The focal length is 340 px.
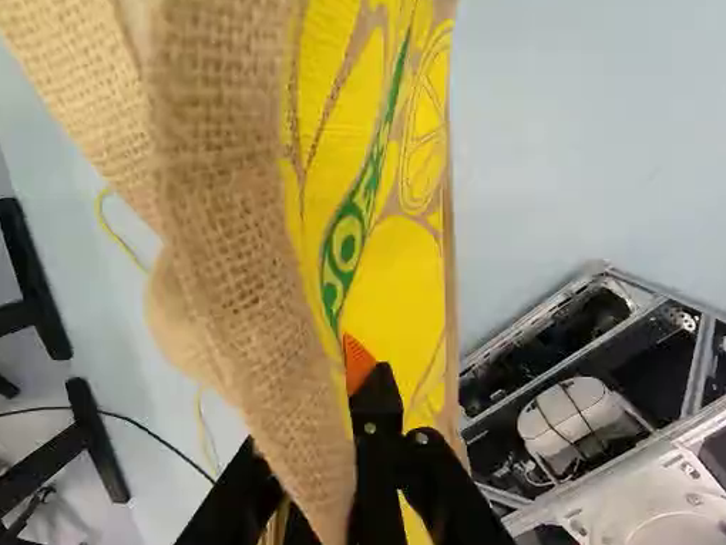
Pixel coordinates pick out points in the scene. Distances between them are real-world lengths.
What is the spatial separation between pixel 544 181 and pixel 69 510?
92.31 inches

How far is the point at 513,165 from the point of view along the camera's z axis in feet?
2.90

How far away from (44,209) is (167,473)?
1.08m

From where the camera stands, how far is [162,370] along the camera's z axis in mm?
1157

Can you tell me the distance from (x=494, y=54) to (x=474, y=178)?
0.27 metres

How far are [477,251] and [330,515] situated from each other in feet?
3.01

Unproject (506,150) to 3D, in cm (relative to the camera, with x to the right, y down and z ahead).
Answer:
(34.9, -29.8, 87.5)

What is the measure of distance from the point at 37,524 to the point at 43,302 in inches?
52.90

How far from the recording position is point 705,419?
417mm

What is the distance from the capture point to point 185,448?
4.064 feet

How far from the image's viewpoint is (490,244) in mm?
937

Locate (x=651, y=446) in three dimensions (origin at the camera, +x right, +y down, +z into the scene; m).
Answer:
(0.370, 0.223, 0.436)

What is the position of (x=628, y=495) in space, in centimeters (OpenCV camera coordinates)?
(34.5, 29.0, 43.4)

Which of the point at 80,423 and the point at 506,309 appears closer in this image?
the point at 506,309

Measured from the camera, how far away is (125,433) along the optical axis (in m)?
1.26

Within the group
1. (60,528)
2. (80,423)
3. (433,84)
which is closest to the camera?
(433,84)

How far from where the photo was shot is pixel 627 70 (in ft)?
2.64

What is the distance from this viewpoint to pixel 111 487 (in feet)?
4.25

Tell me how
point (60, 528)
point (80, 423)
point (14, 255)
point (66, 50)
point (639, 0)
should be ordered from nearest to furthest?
point (66, 50)
point (639, 0)
point (14, 255)
point (80, 423)
point (60, 528)

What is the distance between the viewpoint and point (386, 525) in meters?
0.09

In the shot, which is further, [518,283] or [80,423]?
[80,423]

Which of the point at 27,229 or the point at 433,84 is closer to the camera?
the point at 433,84

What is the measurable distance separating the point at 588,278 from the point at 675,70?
484mm
